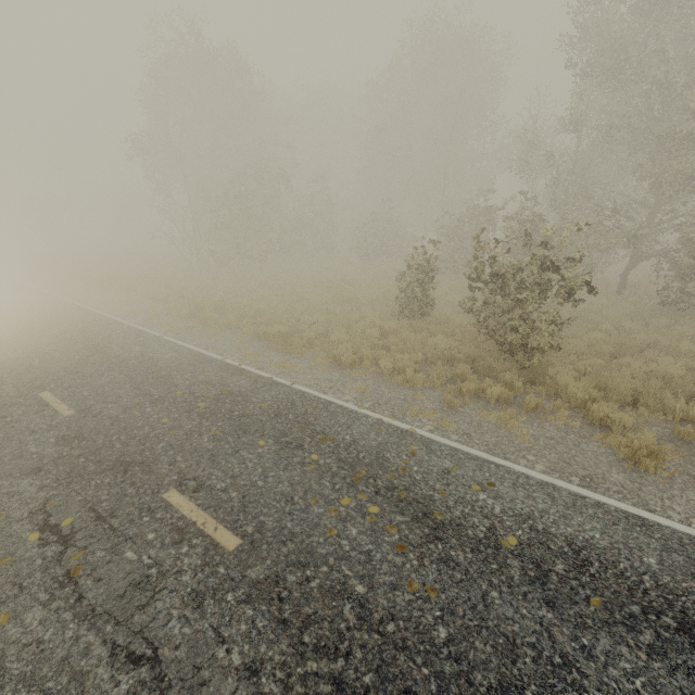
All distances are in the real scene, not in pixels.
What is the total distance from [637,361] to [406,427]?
24.1ft

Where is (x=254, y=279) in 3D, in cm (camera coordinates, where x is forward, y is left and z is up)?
(1953, 522, 381)

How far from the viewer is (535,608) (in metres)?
3.58

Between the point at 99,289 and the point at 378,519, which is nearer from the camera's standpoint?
the point at 378,519

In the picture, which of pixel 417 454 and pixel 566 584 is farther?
pixel 417 454

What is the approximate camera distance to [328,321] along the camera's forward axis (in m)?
13.5

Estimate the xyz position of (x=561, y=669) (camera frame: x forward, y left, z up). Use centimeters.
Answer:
(310, -192, -288)

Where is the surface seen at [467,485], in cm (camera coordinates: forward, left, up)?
(523, -181, -209)

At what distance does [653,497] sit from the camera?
5328 millimetres

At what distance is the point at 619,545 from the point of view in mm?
4324

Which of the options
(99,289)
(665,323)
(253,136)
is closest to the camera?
(665,323)

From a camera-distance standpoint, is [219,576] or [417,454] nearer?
[219,576]

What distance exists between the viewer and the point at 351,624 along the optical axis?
3.41 meters

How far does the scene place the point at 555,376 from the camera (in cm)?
813

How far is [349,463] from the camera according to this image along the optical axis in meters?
5.64

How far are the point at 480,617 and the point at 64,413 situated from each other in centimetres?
782

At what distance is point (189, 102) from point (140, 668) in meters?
29.4

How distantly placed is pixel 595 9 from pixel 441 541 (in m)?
20.1

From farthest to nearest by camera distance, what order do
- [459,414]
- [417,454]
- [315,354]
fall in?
[315,354], [459,414], [417,454]

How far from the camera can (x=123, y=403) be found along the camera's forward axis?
7230 mm

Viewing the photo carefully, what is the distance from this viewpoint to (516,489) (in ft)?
17.1

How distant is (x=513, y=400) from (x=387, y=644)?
6.10 m
